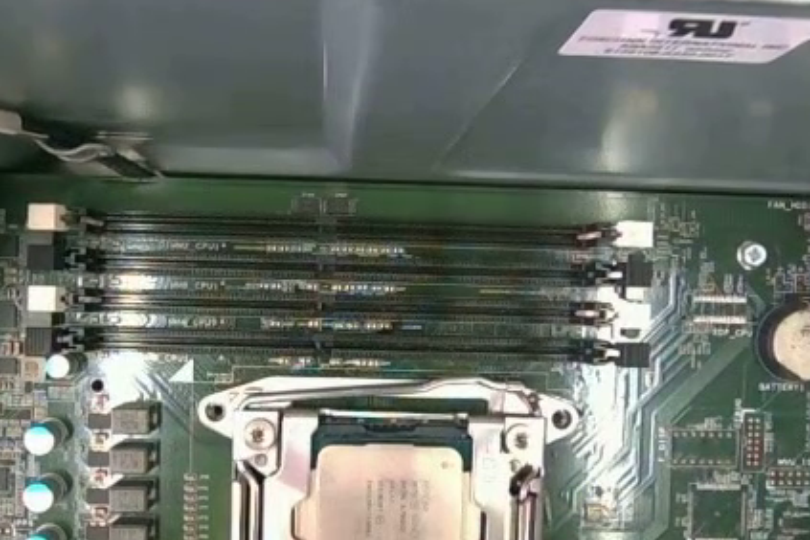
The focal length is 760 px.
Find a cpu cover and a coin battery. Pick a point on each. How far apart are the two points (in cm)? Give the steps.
Cpu cover: at (276, 500), depth ≈ 20.0 cm
Coin battery: at (799, 345), depth ≈ 20.4 cm
Difference in the image plane ≈ 14.7 cm
Depth difference = 20.4 - 20.0 = 0.4 cm
Total distance = √(difference in the image plane² + depth difference²) = √(14.7² + 0.4²) = 14.7 cm
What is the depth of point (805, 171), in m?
0.184
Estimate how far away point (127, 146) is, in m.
0.185
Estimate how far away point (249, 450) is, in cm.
20.0
